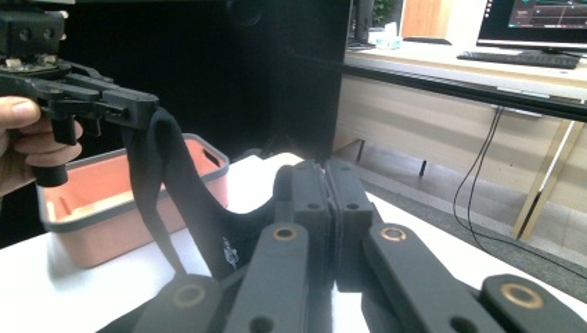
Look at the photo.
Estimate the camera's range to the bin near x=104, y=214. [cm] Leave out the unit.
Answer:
39.7
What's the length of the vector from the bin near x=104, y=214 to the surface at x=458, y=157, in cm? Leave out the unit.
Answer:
145.6
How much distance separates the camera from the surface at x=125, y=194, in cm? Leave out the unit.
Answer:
57.5
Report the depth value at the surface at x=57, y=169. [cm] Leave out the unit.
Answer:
26.0
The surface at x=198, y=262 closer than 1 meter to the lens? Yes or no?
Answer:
yes
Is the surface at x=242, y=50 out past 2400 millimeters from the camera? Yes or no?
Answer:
no
